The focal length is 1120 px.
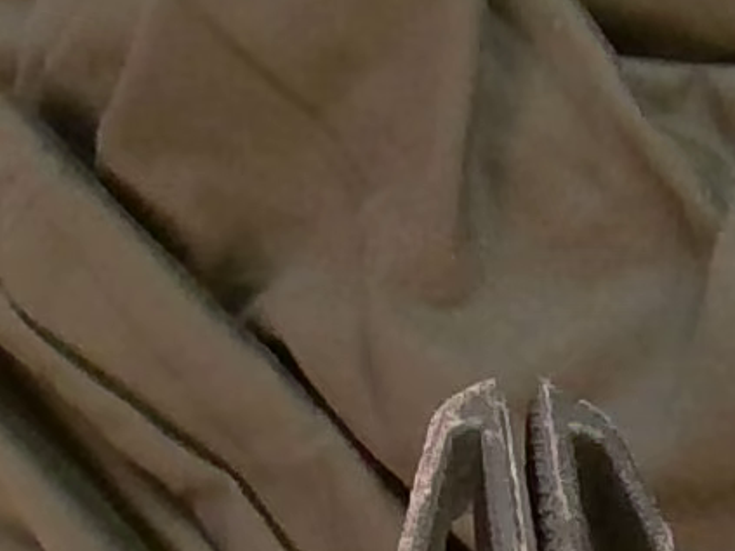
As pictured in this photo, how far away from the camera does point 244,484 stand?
0.20m

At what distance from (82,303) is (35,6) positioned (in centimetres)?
5.4

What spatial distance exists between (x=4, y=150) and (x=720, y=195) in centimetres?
12.8

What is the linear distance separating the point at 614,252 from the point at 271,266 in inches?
2.42

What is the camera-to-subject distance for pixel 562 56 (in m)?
0.18

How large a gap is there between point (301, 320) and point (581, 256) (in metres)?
0.05

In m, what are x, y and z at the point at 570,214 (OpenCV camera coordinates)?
(0.032, -0.009, 0.177)

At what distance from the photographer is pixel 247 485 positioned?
0.663 ft

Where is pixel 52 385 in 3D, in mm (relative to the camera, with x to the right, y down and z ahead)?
(-60, 21, 216)

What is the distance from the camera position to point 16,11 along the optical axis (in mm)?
224

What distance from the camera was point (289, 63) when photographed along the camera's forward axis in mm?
185

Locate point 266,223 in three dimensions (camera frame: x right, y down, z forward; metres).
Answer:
(-0.017, -0.009, 0.198)

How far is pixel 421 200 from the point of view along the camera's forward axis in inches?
7.07

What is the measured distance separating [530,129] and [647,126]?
1.8 centimetres

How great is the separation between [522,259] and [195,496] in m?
0.08

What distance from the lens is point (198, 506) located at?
20.7 centimetres

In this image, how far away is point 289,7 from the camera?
18.2 cm

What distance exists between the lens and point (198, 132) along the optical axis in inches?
7.72
